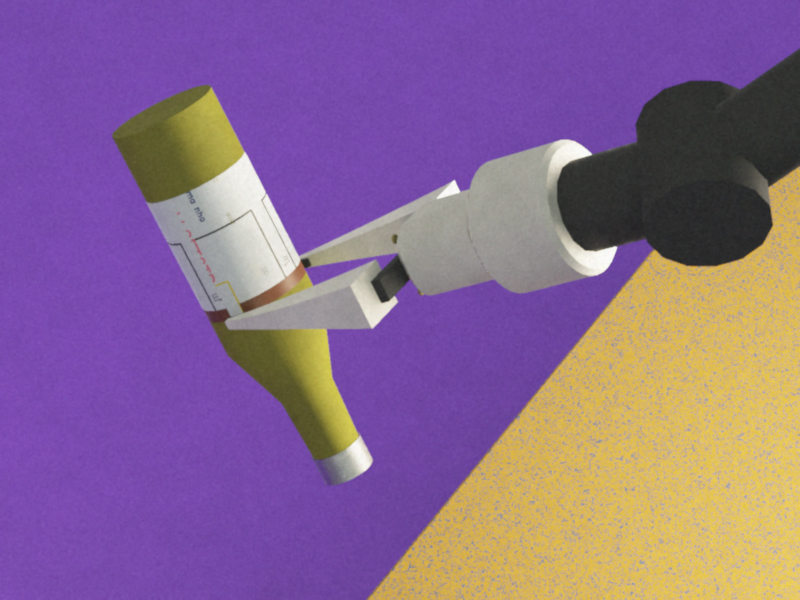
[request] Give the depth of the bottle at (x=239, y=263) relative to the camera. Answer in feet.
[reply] 4.4 ft
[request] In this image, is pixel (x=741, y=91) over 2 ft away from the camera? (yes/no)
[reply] Yes
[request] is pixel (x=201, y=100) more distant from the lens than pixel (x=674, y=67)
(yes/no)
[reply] No
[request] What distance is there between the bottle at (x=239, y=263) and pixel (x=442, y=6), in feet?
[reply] 5.5 ft
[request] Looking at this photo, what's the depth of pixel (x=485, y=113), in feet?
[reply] 9.4 ft
